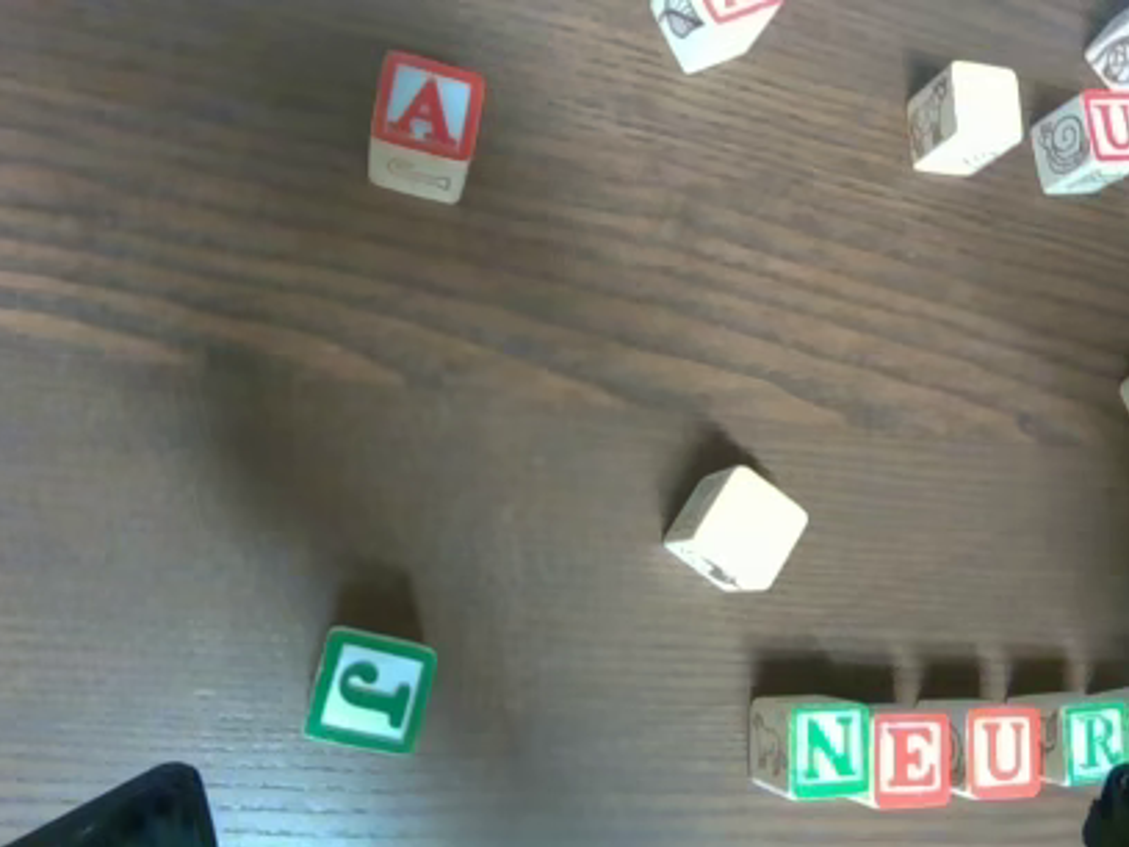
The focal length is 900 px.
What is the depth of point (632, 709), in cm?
30.1
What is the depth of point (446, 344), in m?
0.295
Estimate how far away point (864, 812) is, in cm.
32.4
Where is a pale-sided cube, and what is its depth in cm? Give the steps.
Location: (737, 527)
Endpoints: (689, 498), (783, 561)
Span in the image = sqrt((783 - 689)**2 + (561 - 498)**2) = 113 px
Actual span ~ 3.7 cm
Distance from the camera = focal length * actual span / span in the image = 900 * 3.7 / 113 = 29.5 cm
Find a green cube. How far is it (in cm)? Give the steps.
Location: (374, 676)
Endpoints: (357, 747), (384, 636)
Span in the image = sqrt((384 - 357)**2 + (747 - 636)**2) = 114 px
Actual span ~ 3.0 cm
Distance from the camera = focal length * actual span / span in the image = 900 * 3.0 / 114 = 23.7 cm
